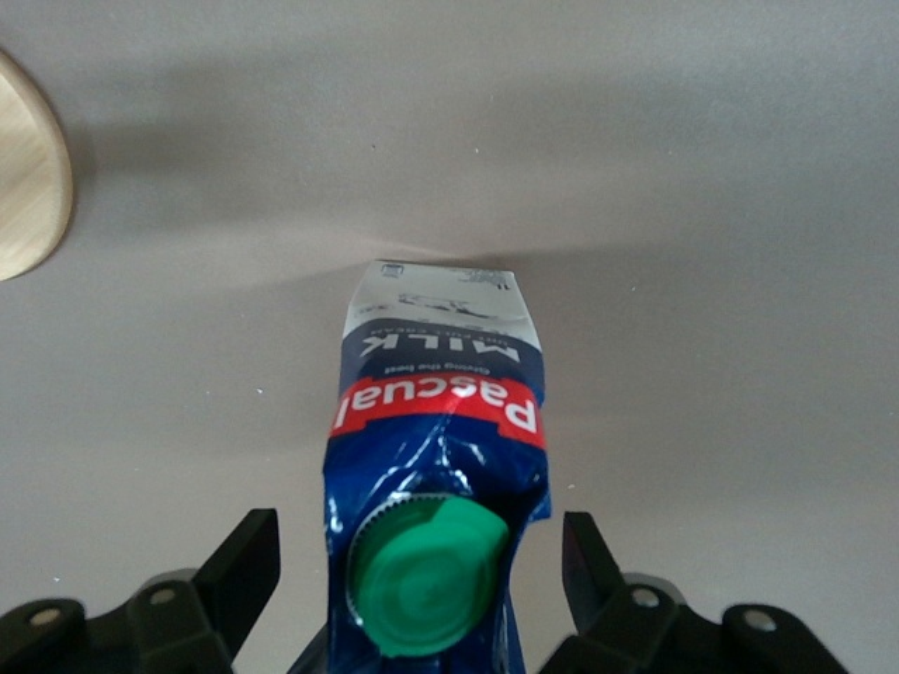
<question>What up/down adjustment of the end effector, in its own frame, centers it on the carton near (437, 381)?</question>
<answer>Go 2.2 inches up.</answer>
